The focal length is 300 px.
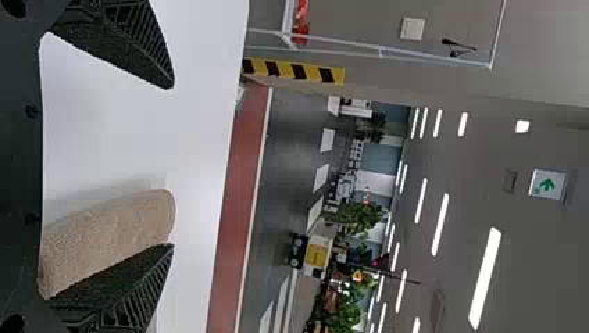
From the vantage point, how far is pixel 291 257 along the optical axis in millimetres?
5516

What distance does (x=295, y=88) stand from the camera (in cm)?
258.3

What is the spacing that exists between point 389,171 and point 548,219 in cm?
1188.4

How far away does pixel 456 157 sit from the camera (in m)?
5.82

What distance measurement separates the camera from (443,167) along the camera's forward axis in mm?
6600

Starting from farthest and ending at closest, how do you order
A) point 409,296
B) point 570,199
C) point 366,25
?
point 409,296 → point 570,199 → point 366,25

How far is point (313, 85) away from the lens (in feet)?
7.30

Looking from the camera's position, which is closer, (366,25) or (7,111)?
(7,111)

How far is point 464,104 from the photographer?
2.08 metres

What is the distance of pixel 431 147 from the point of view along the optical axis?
828.9 cm

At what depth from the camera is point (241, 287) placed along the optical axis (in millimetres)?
3279

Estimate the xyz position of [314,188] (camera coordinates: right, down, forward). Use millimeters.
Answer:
(444, 506, 6696)

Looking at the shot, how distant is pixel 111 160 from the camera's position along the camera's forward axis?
299 mm

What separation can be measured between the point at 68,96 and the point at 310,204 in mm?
6425

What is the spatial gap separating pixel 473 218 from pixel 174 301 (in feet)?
16.04

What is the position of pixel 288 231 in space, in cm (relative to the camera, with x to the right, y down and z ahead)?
(-10.5, 108.9, 497.7)

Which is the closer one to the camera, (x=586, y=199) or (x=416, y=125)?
(x=586, y=199)

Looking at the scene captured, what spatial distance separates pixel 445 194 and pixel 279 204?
361.4 cm

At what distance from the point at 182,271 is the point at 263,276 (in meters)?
3.83

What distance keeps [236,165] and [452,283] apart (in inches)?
162.78

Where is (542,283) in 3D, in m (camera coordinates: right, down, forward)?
(2.133, 1.022, 2.564)

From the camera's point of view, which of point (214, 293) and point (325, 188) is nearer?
point (214, 293)

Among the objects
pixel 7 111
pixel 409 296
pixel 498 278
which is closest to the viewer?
pixel 7 111
